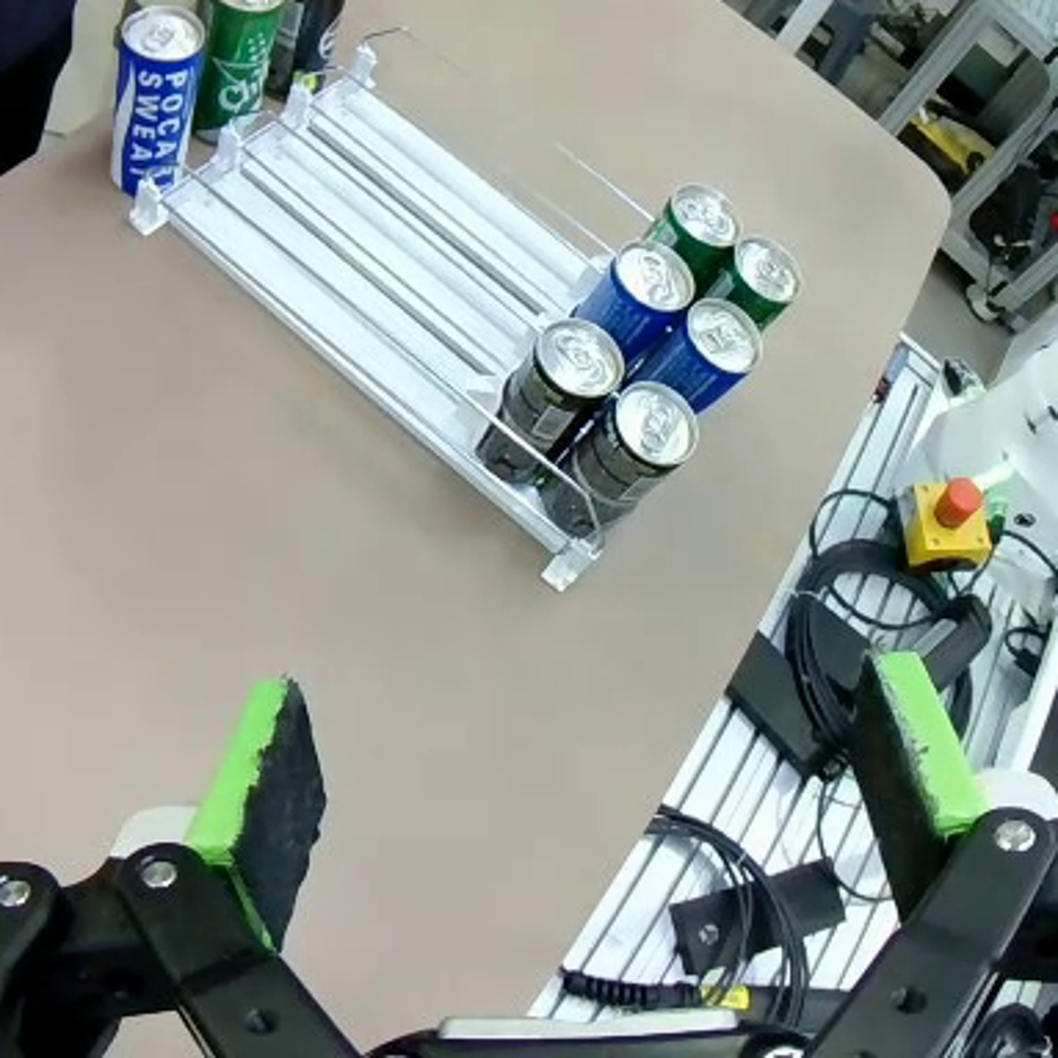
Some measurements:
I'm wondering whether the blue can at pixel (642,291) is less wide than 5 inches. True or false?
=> True.
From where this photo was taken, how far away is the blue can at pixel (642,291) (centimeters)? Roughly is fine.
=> ~57 centimeters.
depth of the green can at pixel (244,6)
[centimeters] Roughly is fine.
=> ~60 centimeters.
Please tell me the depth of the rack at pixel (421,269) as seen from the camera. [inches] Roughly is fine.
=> ~28 inches.
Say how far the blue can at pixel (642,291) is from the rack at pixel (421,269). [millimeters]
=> ~190 millimeters.
